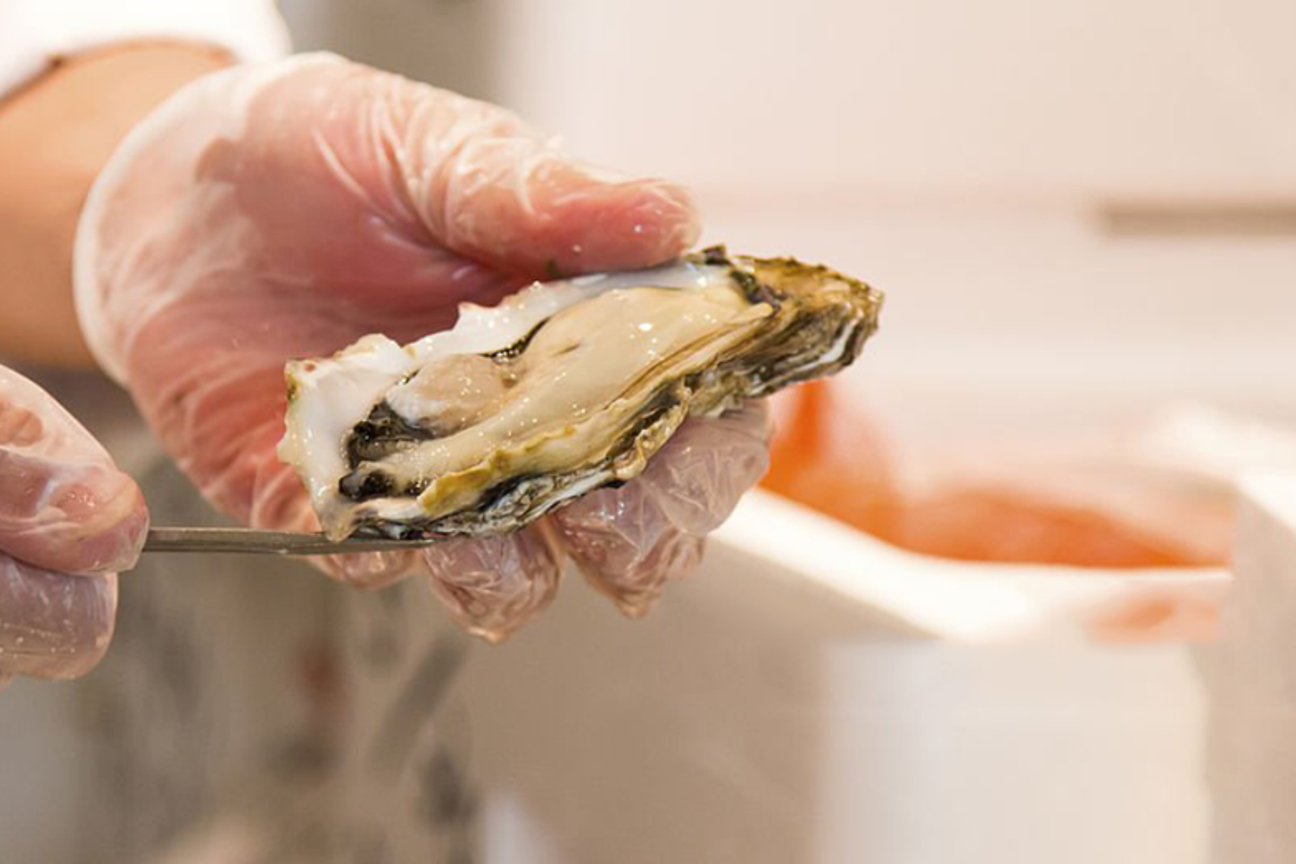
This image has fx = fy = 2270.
Query: Looking at this photo, is the latex glove at (364, 258) or the oyster at (556, 392) farther from where the picture was taken?
Result: Looks like the latex glove.
Query: please estimate depth for the point at (318, 336)
Roughly is fine.
Result: Looks like 481mm.
Query: What depth would a depth sensor at the camera report for the point at (934, 527)? Roughly is fine.
Result: It's about 627mm away.
Query: How far off is the latex glove at (364, 258) from the oyster at (556, 392)? Roughly is fine.
Result: About 83mm.
Query: Does the gap between the lens and the point at (843, 739) exceed 200mm? True or false?
Result: true
